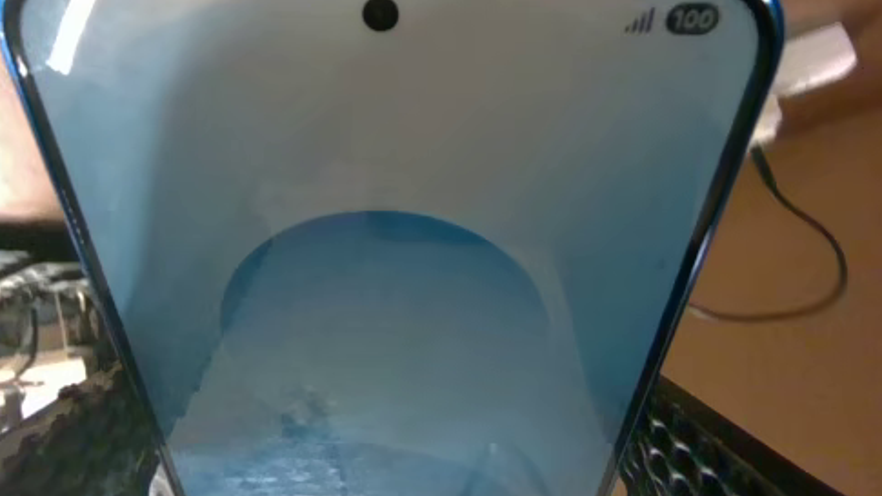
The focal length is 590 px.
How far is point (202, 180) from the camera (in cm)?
6.7
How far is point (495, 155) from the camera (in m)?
0.064
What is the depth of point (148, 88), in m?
0.061
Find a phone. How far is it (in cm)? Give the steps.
Location: (391, 142)
Endpoints: (70, 226), (712, 229)
Size in the image = √((712 - 70)² + (229 - 226)²) = 642 px
Actual size ≈ 7.6 cm
Depth = focal length × actual size / size in the image = 590 × 7.6 / 642 = 7.0 cm
